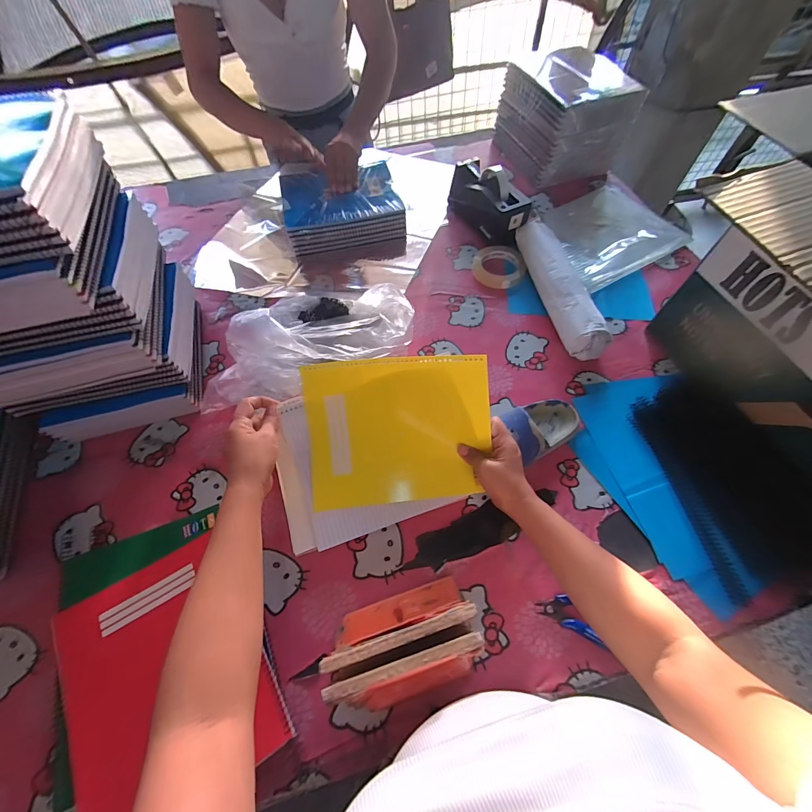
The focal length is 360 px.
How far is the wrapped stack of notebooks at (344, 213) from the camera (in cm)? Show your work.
Edge pixels: (282, 215), (403, 202)
Physical size: about 27.8 cm
Size in the image = sqrt((403 - 282)^2 + (215 - 202)^2) = 122 px
Distance = focal length * physical size / size in the image = 360 * 27.8 / 122 = 82.0 cm
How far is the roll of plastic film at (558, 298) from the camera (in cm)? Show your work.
Edge pixels: (525, 224), (598, 358)
Physical size: about 28.9 cm
Size in the image = sqrt((598 - 525)^2 + (358 - 224)^2) = 153 px
Distance = focal length * physical size / size in the image = 360 * 28.9 / 153 = 68.0 cm
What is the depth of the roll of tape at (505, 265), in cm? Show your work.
Edge pixels: (471, 268), (525, 268)
Physical size: about 11.0 cm
Size in the image = 525 - 471 = 54 px
Distance = focal length * physical size / size in the image = 360 * 11.0 / 54 = 73.3 cm
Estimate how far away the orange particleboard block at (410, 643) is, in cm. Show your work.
Edge pixels: (319, 673), (476, 611)
Physical size: about 18.1 cm
Size in the image = sqrt((476 - 319)^2 + (673 - 611)^2) = 169 px
Distance = focal length * physical size / size in the image = 360 * 18.1 / 169 = 38.6 cm
